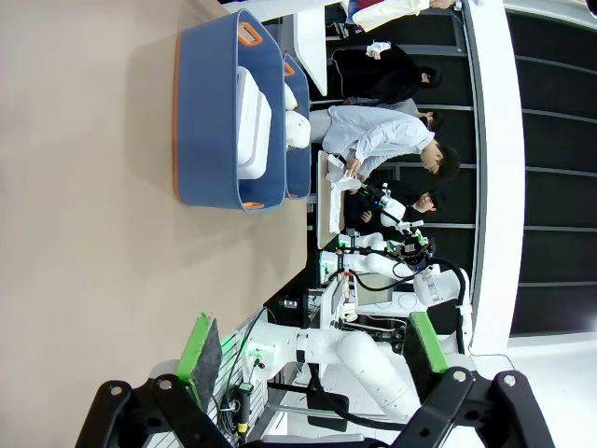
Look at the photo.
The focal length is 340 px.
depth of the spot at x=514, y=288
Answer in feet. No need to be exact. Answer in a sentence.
The spot at x=514, y=288 lies at roughly 13 ft from the camera.

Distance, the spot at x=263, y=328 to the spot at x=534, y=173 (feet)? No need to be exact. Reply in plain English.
Straight-line distance, the spot at x=263, y=328 to the spot at x=534, y=173: 15 ft.

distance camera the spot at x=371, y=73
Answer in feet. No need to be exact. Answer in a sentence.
Looking through the camera, the spot at x=371, y=73 is about 10 ft away.

